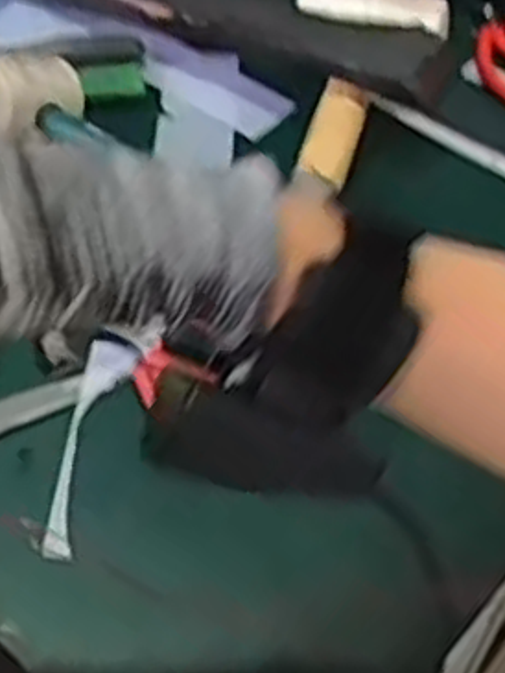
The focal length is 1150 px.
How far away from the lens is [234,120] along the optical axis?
67.5 cm

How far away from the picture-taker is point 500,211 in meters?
0.658

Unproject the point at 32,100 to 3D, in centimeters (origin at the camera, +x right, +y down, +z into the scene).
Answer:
(-11.4, -12.1, 60.0)

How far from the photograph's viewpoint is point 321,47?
644 millimetres

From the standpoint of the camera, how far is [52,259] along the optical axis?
0.279 meters

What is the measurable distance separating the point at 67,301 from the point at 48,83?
35.8cm

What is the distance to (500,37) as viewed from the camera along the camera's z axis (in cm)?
74.7

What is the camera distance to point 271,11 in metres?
0.659

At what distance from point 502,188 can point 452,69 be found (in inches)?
4.00

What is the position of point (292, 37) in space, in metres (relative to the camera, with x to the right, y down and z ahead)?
(0.022, -0.165, 0.654)

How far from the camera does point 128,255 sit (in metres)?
0.292

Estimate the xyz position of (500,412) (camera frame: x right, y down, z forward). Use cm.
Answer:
(7.3, 2.2, 33.9)

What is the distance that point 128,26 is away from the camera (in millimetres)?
715

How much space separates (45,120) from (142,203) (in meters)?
0.332

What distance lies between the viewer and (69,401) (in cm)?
52.2
